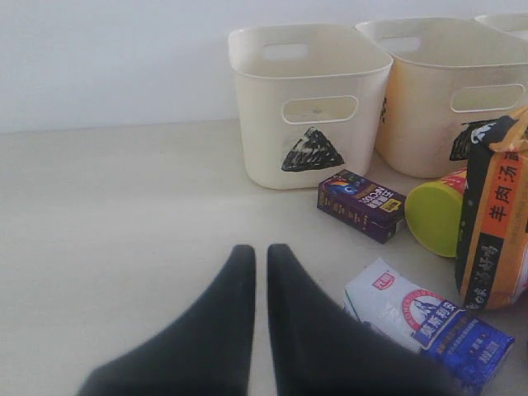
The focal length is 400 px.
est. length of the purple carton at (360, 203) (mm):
93
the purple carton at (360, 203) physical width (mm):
54
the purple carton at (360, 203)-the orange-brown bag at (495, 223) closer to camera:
orange-brown bag
